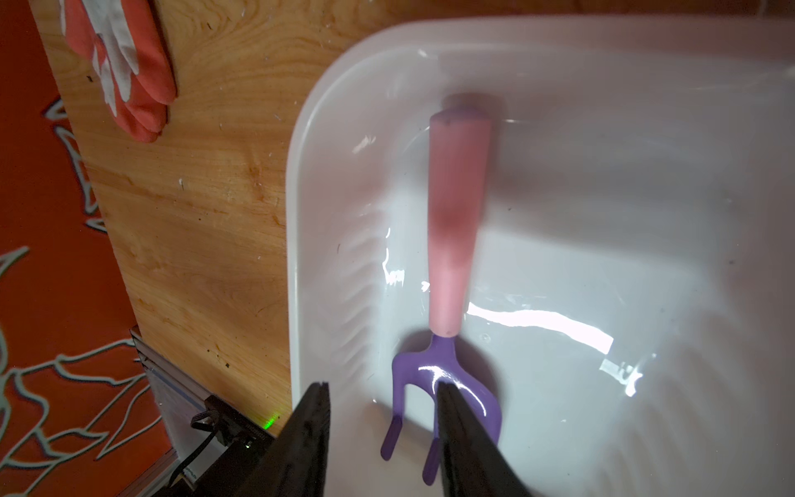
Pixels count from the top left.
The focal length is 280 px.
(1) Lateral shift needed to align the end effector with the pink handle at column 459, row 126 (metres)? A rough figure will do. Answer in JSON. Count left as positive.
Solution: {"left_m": -0.03}
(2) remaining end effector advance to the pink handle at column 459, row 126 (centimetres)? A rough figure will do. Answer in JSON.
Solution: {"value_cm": 5}
